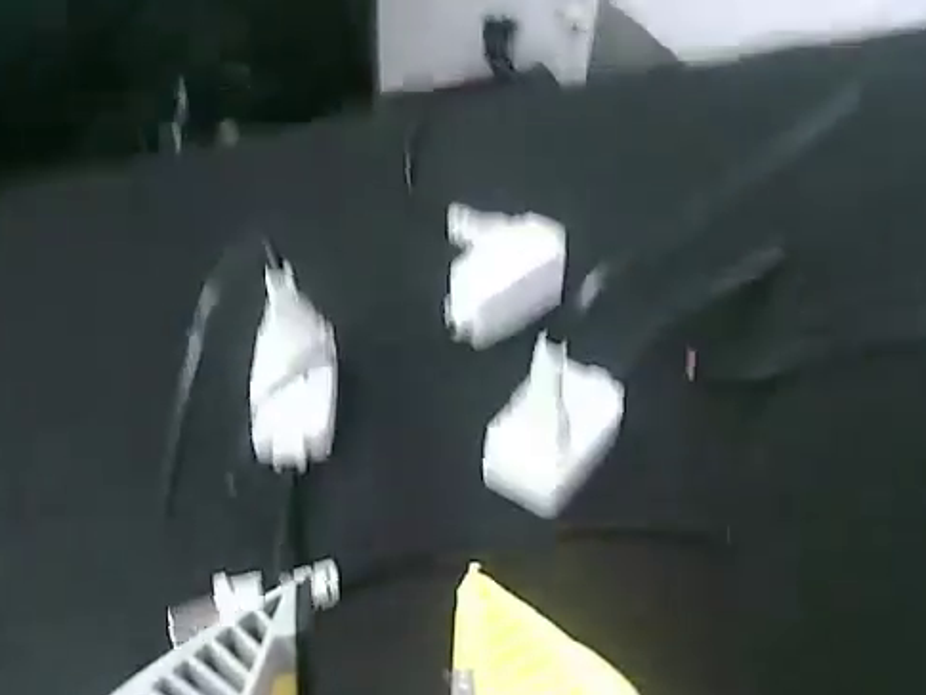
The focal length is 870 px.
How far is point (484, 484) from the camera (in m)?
0.293
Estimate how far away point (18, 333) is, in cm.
35.3
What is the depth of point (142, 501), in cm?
29.8
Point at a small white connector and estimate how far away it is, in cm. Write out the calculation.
Position in the image: (506, 281)
Endpoints: (502, 338), (507, 216)
Span in pixels = √((507 − 502)² + (338 − 216)²) = 122 px
True span ≈ 4.8 cm
Depth = focal length × true span ÷ span in pixels = 870 × 4.8 ÷ 122 = 34.2 cm
